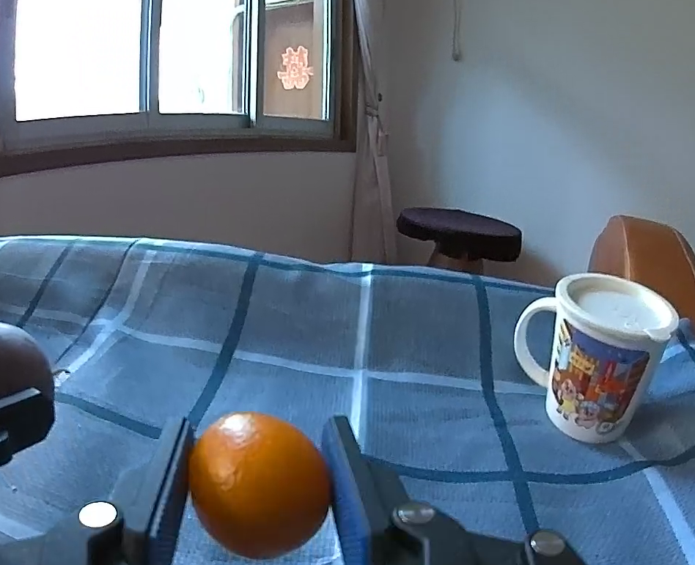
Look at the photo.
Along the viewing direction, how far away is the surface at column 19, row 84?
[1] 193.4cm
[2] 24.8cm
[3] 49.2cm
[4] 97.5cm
4
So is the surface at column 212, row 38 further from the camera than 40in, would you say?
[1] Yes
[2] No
1
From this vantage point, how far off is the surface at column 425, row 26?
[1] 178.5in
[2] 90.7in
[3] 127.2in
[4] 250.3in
2
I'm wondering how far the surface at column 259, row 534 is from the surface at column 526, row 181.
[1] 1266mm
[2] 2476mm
2
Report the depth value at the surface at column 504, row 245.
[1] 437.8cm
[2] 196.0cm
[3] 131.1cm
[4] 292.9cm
2
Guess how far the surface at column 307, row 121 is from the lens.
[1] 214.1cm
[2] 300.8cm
1
